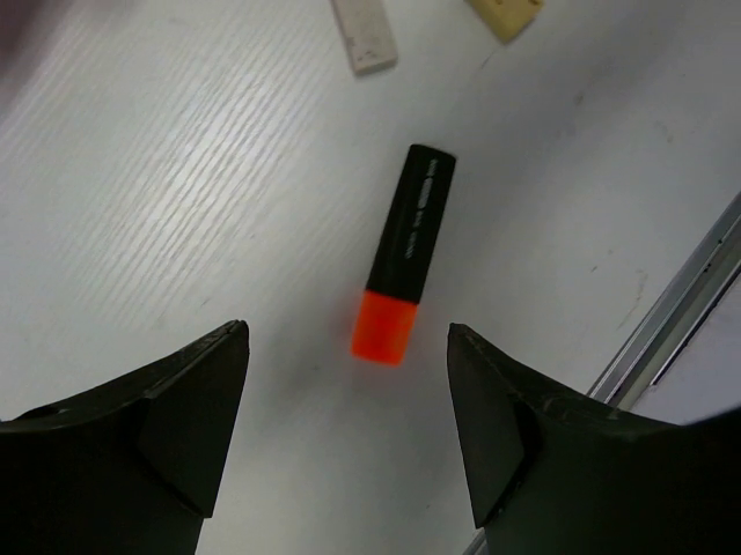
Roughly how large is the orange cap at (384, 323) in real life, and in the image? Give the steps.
Actual size ≈ 3.2 cm
Edges: (375, 361), (391, 297)
Size in pixels = sqrt((391 - 375)^2 + (361 - 297)^2) = 66 px
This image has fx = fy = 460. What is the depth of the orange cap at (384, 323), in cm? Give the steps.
Distance = focal length * actual size / size in pixels = 460 * 3.2 / 66 = 22.3 cm
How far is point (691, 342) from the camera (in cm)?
25.2
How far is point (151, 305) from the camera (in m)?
0.214
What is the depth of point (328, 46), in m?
0.209
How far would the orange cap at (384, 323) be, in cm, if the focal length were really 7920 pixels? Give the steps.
Distance = focal length * actual size / size in pixels = 7920 * 3.2 / 66 = 384.0 cm
